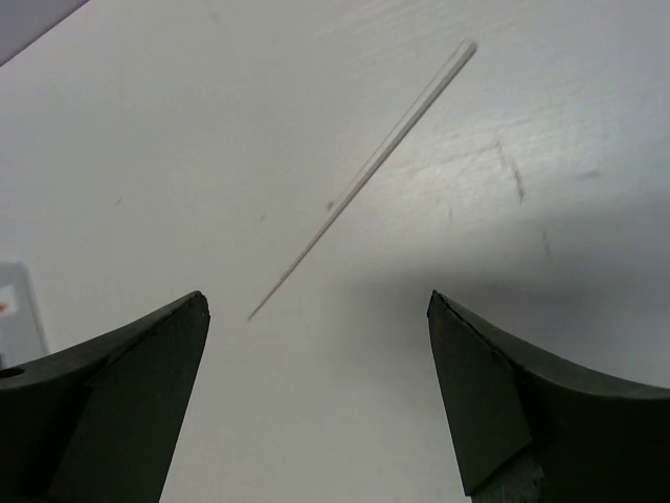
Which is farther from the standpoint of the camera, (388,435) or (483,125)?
(388,435)

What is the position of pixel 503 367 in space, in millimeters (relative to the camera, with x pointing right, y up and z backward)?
(35, -23, -86)

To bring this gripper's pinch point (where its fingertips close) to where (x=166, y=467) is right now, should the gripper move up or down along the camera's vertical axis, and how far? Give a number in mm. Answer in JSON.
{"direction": "down", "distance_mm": 41}

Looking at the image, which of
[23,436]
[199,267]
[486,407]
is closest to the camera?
[23,436]

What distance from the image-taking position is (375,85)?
9.57 inches

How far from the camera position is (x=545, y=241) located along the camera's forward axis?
215 mm

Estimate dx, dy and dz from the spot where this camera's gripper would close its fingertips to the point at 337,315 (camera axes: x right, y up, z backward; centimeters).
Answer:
(0.8, -2.3, -12.7)

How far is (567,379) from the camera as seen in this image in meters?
0.075

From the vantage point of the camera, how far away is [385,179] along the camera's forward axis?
248mm

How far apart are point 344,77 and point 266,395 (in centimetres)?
23.3

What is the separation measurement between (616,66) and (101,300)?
426 mm

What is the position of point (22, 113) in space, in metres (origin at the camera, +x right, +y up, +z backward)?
(-0.308, 0.142, -0.399)

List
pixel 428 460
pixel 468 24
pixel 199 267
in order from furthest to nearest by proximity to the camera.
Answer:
1. pixel 199 267
2. pixel 428 460
3. pixel 468 24

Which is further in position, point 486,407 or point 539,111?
point 539,111

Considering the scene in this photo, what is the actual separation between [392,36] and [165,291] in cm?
26.0

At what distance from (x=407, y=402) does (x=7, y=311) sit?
0.426 meters

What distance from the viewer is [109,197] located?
14.21 inches

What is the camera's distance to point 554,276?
0.215 m

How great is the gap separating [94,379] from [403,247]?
0.194m

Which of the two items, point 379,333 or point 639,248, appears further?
point 379,333

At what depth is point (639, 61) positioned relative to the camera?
0.188 metres

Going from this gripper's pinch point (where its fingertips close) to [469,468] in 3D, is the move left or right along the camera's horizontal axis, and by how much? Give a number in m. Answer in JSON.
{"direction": "right", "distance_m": 0.041}

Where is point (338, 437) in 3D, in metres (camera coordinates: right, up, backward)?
(0.002, -0.127, -0.289)

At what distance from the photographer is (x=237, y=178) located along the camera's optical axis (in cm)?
29.7

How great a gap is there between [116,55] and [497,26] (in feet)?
0.964

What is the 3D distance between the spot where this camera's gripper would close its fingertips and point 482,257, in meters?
0.121

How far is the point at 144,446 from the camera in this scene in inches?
3.96
